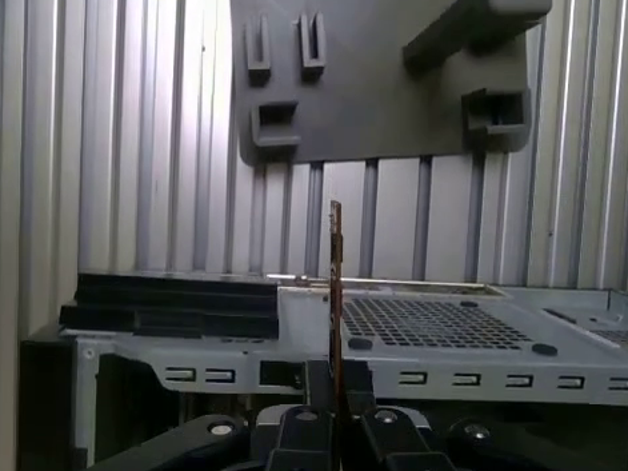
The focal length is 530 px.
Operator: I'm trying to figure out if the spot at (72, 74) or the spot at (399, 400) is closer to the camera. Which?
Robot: the spot at (399, 400)
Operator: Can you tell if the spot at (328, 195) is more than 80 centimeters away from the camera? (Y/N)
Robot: N
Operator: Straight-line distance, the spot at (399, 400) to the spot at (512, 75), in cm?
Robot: 26.0 centimeters
